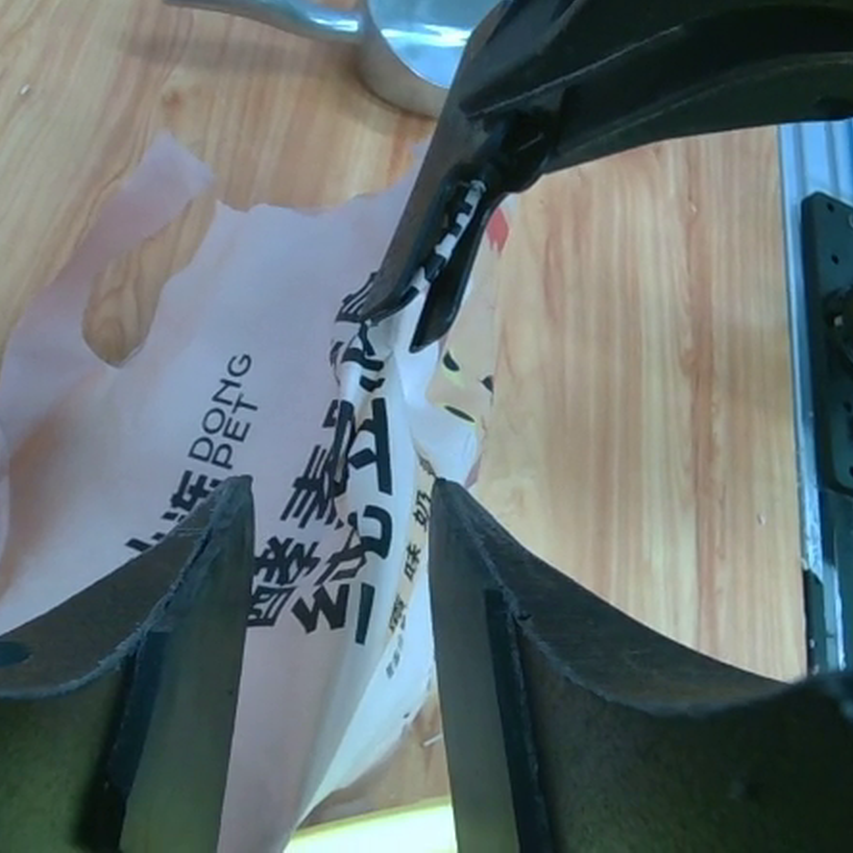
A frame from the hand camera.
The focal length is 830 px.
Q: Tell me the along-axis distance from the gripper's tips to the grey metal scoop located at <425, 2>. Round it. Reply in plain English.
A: The forward distance from the fingertips along the tool axis to the grey metal scoop located at <425, 2> is 0.35 m.
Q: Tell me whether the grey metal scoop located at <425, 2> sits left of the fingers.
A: No
